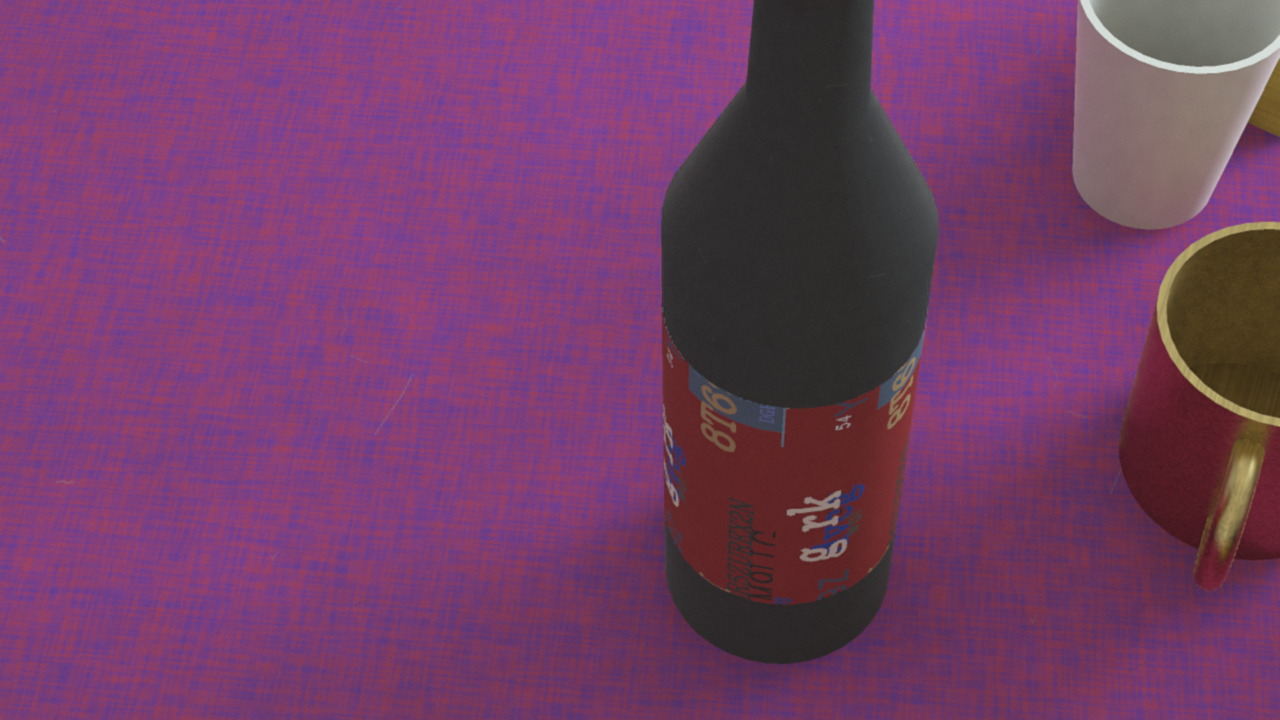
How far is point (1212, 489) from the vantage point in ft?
2.50

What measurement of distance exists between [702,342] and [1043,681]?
0.661ft

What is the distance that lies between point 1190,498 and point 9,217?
44.7 cm

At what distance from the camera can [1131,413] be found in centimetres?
78.9

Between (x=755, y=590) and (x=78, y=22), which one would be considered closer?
(x=755, y=590)

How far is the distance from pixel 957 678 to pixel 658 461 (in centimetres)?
13.0

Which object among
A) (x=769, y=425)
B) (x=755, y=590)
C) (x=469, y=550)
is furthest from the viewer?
(x=469, y=550)

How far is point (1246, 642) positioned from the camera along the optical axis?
0.77 metres

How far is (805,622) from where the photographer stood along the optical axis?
745 mm

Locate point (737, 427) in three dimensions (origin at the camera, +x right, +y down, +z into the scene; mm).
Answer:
(28, 19, 659)

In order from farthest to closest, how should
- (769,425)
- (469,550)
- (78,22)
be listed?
(78,22), (469,550), (769,425)

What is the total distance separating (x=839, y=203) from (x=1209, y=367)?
28.0cm

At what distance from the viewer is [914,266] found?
0.62 m

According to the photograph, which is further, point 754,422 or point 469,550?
point 469,550

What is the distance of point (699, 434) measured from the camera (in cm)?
67.6

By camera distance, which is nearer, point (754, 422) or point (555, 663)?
point (754, 422)

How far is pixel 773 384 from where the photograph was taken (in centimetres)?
63.6

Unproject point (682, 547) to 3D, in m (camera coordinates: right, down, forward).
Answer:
(0.014, 0.060, 0.740)

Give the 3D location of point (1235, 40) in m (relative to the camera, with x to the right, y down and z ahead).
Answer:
(0.216, -0.116, 0.846)

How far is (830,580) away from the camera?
727 mm

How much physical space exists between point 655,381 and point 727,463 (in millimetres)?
159

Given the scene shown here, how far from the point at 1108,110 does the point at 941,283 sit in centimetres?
8.8

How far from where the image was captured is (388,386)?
2.735 feet
